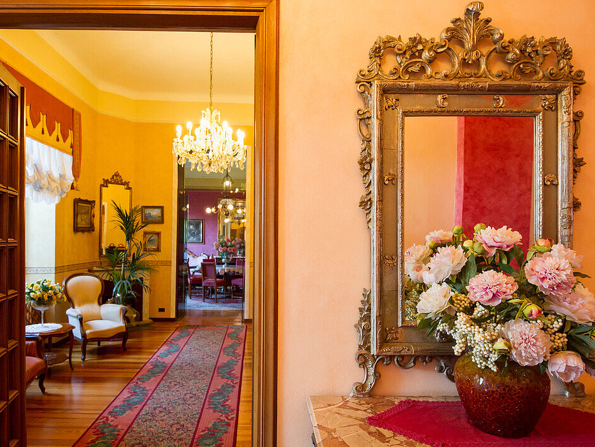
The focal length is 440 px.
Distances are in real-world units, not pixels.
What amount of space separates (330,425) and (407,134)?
105 centimetres

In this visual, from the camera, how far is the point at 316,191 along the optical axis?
66.1 inches

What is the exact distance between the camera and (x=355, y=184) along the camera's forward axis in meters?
1.68

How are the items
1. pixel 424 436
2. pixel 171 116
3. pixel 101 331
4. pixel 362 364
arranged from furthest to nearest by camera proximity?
pixel 171 116, pixel 101 331, pixel 362 364, pixel 424 436

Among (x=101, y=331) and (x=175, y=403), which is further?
(x=101, y=331)

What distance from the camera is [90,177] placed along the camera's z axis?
258 inches

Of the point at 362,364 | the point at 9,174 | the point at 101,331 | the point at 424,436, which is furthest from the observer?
the point at 101,331

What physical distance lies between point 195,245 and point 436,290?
13.3 metres

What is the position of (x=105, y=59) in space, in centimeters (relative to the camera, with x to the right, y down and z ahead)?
(-257, -219, 588)

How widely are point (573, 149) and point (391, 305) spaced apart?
35.1 inches

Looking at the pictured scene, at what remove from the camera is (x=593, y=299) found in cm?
132

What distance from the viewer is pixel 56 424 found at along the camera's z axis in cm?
336

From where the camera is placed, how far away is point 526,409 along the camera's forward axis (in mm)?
1304

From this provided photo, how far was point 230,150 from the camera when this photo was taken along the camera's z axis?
5657mm

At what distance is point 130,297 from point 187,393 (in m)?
2.99

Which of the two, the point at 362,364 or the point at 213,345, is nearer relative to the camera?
the point at 362,364

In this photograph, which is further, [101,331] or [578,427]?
[101,331]

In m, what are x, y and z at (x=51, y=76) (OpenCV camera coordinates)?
(-2.97, -1.77, 5.30)

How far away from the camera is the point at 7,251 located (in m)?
2.12

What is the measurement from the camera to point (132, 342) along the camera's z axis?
19.8ft

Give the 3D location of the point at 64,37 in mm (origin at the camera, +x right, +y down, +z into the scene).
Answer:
(-2745, -2185, 5190)

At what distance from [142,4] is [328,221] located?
3.46 feet

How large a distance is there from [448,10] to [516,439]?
4.94 feet
